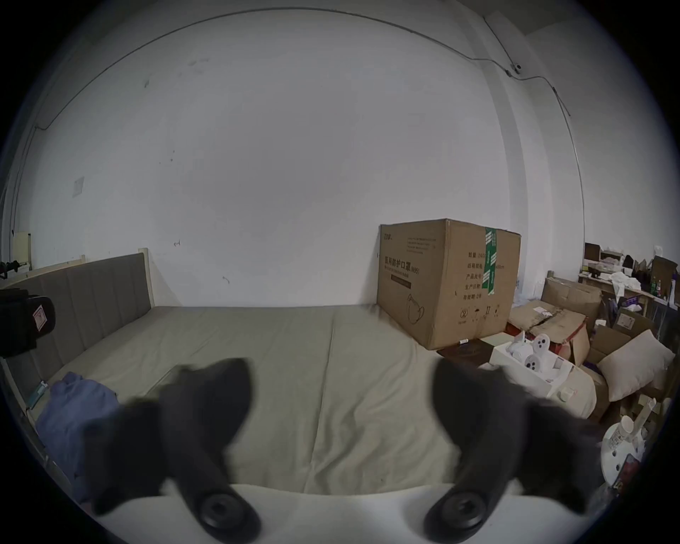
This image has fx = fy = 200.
**Which one is closer up, point x=362, y=343 or point x=228, y=179?**
point x=362, y=343

**What's the z-distance of point x=206, y=270 from the camera in centimeters?**
100.9 centimetres

**Compute the norm of the vector from point x=228, y=179 to point x=340, y=330. Measure in centimeters.**
100.0 centimetres

**Which sits closer to the camera, point x=346, y=225 or point x=375, y=354, in this frame?**
point x=375, y=354

**What's the length of the vector from point x=346, y=225 to point x=206, y=270 in centimeters?**
86.7 centimetres

**In this image, is point x=340, y=330 over 40 centimetres away from the camera? Answer yes or no.**
yes

**In three-dimensional space, how far apart are point x=362, y=343 and point x=375, y=354 in centimeters?**
8.6 centimetres

**For this image, is point x=316, y=188 less than 53 centimetres away from the camera? Answer yes or no.**
no

